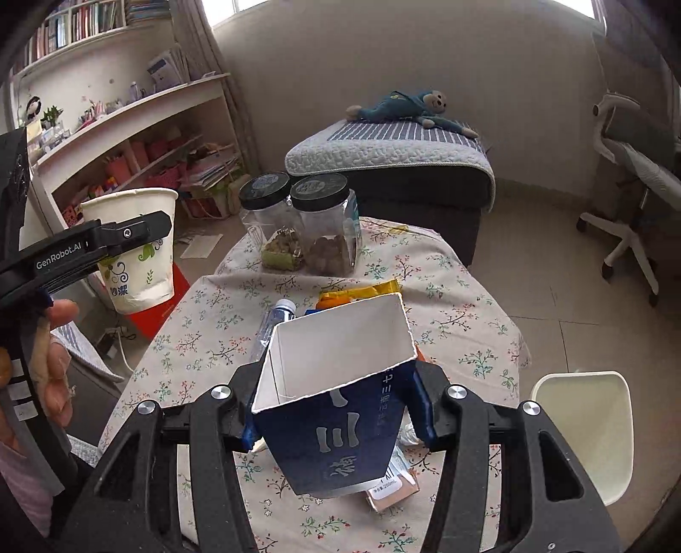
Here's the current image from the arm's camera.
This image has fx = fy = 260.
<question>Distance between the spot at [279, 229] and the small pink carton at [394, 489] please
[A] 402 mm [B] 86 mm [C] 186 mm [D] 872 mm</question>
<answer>A</answer>
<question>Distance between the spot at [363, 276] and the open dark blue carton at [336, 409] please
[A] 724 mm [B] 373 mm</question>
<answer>B</answer>
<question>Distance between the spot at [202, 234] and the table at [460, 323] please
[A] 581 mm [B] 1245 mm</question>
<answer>B</answer>
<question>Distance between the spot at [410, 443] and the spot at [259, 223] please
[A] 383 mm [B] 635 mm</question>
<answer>A</answer>
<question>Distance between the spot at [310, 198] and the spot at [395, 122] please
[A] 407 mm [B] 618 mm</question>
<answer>B</answer>
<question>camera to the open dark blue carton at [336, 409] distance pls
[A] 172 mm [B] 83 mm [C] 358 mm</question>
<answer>B</answer>
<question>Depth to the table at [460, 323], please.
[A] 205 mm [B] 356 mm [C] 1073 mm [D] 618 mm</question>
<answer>B</answer>
